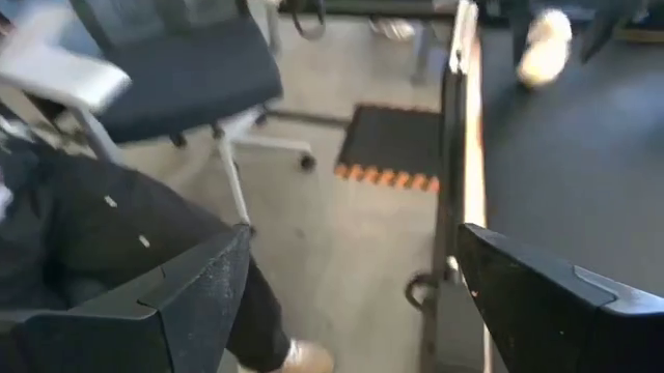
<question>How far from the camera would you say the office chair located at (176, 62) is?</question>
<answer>That's 84.5 centimetres.</answer>
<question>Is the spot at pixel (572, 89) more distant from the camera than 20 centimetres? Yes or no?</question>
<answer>Yes.</answer>
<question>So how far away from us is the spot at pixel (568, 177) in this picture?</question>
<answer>About 30.6 centimetres from the camera.</answer>
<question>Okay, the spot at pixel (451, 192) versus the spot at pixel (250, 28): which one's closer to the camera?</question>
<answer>Looks like the spot at pixel (451, 192).</answer>
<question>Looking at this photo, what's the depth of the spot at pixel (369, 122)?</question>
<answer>Looks like 128.2 centimetres.</answer>
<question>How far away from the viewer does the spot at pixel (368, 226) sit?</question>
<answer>103.0 centimetres from the camera.</answer>
